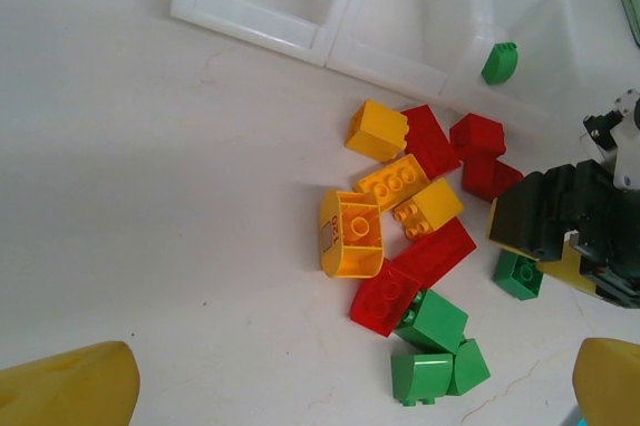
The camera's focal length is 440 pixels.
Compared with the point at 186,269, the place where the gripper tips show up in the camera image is lower.
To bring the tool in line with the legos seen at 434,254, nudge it right.
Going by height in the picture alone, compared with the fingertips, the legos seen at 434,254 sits higher.
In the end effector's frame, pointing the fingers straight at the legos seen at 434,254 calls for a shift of 64 millimetres right and 112 millimetres down.
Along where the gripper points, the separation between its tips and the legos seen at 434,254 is 217 millimetres.
